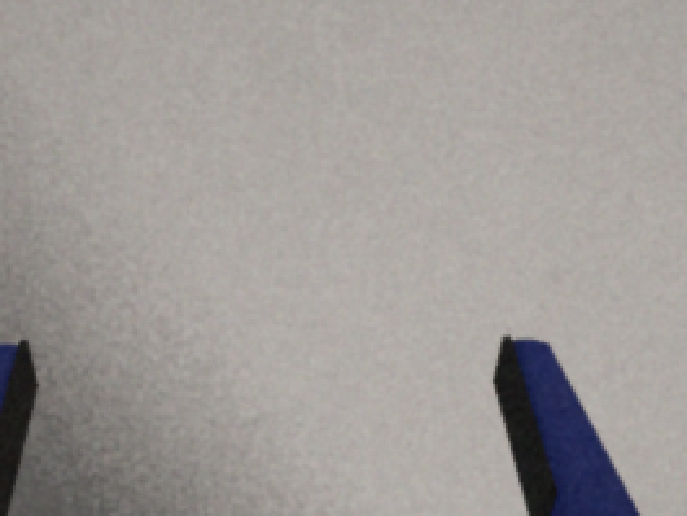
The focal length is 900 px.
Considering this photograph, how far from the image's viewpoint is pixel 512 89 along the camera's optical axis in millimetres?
360

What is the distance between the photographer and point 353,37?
358 millimetres

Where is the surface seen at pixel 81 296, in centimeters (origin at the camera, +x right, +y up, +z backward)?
(-11.4, -1.7, -38.4)

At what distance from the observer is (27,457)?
40.0 centimetres

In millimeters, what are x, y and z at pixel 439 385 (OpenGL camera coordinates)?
(39, -52, -384)

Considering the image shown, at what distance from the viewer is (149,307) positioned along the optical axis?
384mm

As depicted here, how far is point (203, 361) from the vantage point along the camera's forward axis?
387 millimetres

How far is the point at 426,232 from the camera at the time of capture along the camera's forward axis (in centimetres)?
37.2

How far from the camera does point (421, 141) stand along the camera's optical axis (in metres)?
0.36

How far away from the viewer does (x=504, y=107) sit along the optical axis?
1.185 ft

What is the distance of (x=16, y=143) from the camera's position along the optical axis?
372 mm
